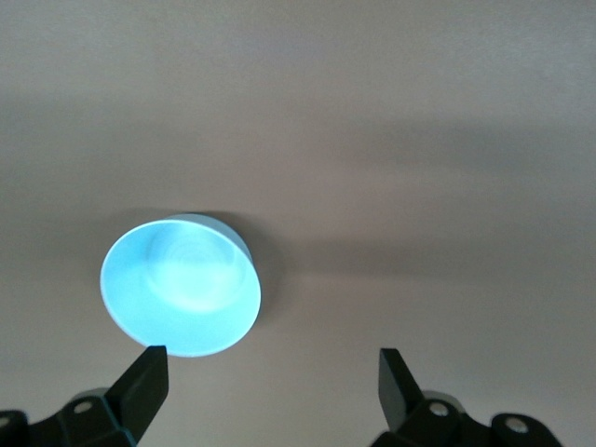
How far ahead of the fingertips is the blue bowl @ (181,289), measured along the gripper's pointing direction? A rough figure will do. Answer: The blue bowl @ (181,289): 15 centimetres.
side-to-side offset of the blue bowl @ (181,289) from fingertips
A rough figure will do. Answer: Best guess: 9 centimetres to the left.
